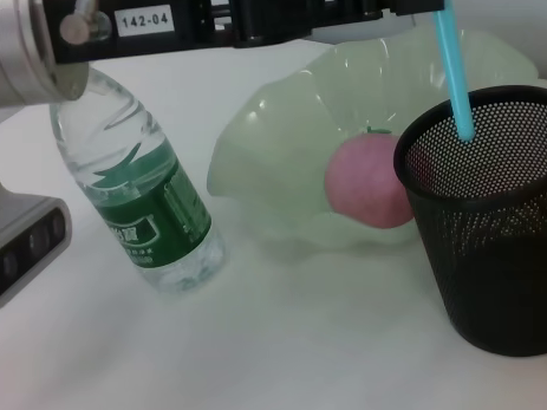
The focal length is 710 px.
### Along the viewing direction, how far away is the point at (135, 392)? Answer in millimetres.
423 mm

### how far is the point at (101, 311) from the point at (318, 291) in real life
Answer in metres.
0.159 m

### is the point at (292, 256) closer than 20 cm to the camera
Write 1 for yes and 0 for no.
0

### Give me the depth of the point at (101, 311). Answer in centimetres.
49.5 cm

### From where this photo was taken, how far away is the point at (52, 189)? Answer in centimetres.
66.4 cm

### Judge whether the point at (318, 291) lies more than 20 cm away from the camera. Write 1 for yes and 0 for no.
1

